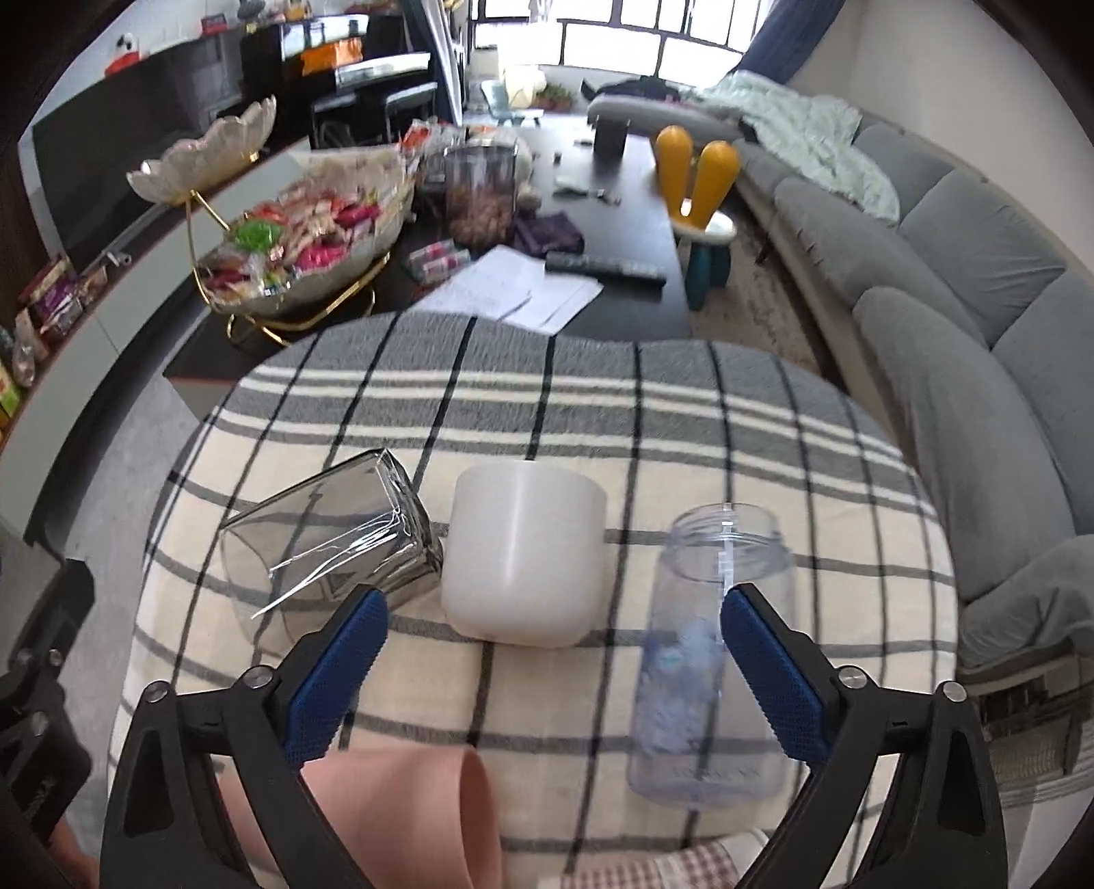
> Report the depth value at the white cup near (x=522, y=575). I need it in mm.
149 mm.
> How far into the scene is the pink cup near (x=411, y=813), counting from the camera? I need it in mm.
90 mm.
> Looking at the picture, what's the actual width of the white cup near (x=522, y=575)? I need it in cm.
6.2 cm.
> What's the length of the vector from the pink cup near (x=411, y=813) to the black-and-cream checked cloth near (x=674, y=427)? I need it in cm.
23.8 cm.
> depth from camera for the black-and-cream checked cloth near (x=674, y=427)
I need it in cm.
25.2 cm.
